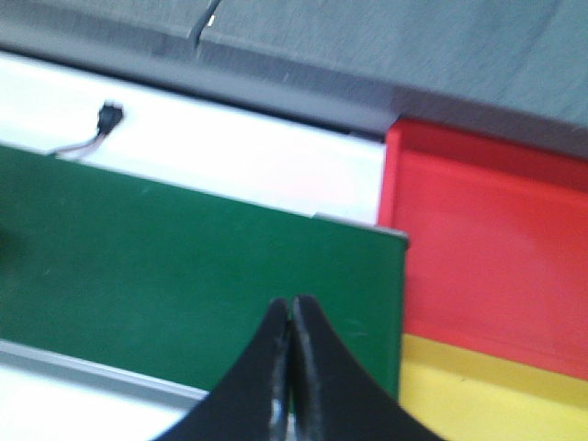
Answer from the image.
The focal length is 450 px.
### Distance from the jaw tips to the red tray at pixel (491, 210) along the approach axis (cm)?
35.2 centimeters

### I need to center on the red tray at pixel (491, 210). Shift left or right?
Right

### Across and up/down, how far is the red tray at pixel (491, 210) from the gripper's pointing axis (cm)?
20.5 centimeters to the right / 9.8 centimeters down

